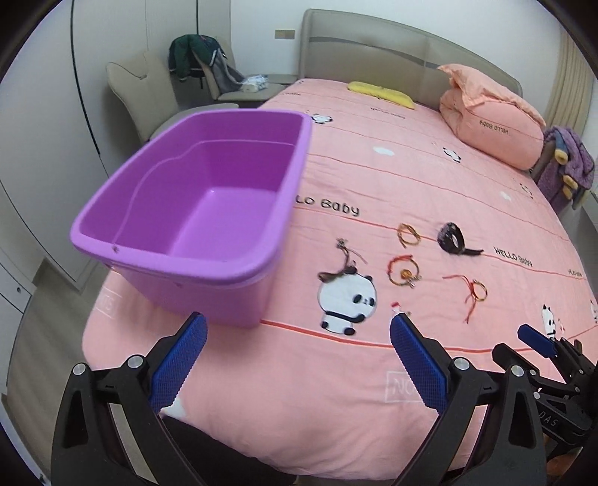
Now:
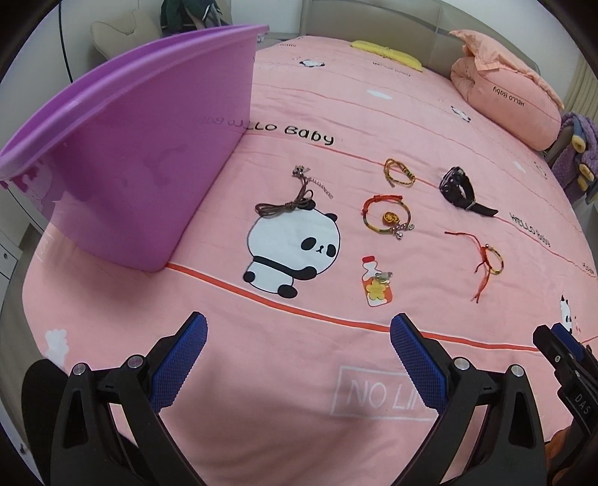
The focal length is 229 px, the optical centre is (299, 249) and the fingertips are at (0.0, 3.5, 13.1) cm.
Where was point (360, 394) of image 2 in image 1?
[400, 387]
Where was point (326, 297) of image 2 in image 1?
[373, 332]
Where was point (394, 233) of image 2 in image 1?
[409, 284]
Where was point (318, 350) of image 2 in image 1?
[373, 364]
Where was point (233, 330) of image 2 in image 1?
[321, 360]
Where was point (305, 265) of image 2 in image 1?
[358, 314]
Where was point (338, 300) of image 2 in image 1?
[380, 332]
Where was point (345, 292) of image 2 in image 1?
[384, 327]
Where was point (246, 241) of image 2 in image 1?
[317, 301]
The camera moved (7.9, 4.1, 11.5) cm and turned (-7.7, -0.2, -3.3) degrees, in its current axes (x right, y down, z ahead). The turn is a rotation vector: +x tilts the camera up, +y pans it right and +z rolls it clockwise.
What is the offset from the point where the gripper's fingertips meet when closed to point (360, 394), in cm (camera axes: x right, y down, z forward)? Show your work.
In image 1: (400, 387)
Lens distortion: too large to triangulate
Depth by eye ≈ 16.1 cm
Right of the camera ≈ 5.1 cm
Down from the camera ≈ 12.2 cm
From the fingertips = (right, down, depth) - fingertips = (5.1, 12.2, 16.1) - (0.0, 3.5, 13.1) = (5.1, 8.7, 3.0) cm
Between the fingers? no
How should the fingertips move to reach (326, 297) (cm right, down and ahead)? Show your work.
In image 1: (373, 332)
Lens distortion: too large to triangulate
Depth by eye ≈ 20.4 cm
Right of the camera = (x - centre x) · depth / focal length = (326 - 299) · 20.4 / 229 = 2.4 cm
Down from the camera = (y - centre y) · depth / focal length = (297 - 249) · 20.4 / 229 = 4.3 cm
From the fingertips = (right, down, depth) - fingertips = (2.4, 4.3, 20.4) - (0.0, 3.5, 13.1) = (2.4, 0.8, 7.3) cm
Between the fingers? no
